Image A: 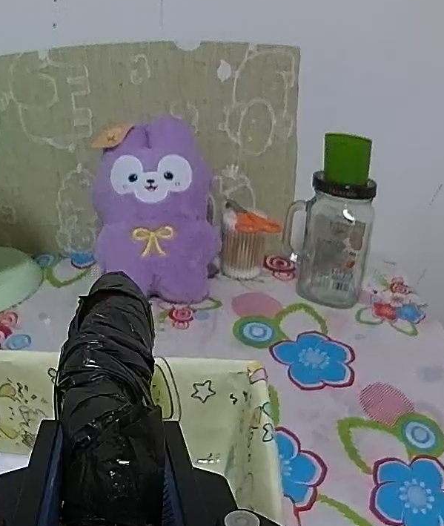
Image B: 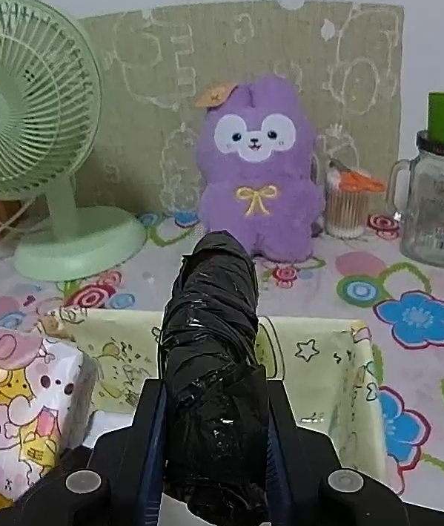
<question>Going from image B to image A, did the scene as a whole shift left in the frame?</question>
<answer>yes</answer>
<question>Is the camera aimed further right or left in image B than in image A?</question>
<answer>left</answer>
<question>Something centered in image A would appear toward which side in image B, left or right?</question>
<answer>right</answer>
